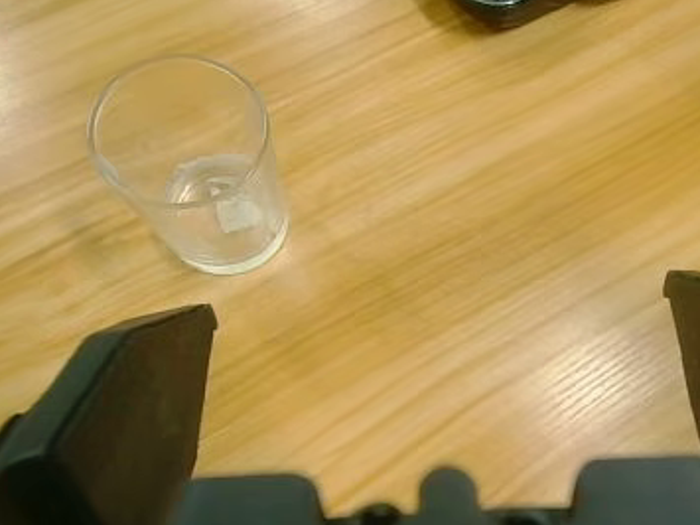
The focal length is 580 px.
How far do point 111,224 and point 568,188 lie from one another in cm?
25.6

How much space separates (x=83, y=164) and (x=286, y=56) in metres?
0.131

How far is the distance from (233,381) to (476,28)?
0.859ft

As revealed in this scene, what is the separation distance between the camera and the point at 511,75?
0.372m

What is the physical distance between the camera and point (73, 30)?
38.7 centimetres

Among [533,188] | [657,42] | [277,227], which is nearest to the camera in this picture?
[277,227]

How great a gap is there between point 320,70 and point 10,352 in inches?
8.99

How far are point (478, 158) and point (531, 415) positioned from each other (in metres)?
0.153

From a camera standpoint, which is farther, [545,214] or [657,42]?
[657,42]

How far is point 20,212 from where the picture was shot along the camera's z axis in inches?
13.52

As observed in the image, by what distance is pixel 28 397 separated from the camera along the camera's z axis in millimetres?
304

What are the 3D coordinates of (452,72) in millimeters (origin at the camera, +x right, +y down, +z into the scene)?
(64, -115, 374)

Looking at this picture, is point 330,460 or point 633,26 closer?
point 330,460

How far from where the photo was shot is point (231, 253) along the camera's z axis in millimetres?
307

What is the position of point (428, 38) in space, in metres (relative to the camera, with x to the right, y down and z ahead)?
(0.050, -0.137, 0.383)

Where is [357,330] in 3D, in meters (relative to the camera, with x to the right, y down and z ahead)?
(0.004, 0.036, 0.314)

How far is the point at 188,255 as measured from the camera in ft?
1.018

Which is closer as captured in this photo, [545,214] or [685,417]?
[685,417]

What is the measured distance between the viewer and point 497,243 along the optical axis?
1.085ft

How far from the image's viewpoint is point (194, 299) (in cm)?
32.4

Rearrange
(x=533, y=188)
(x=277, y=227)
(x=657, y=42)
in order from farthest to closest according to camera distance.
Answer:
(x=657, y=42)
(x=533, y=188)
(x=277, y=227)

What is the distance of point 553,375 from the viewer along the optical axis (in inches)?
11.88

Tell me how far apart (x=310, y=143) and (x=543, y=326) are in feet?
0.556
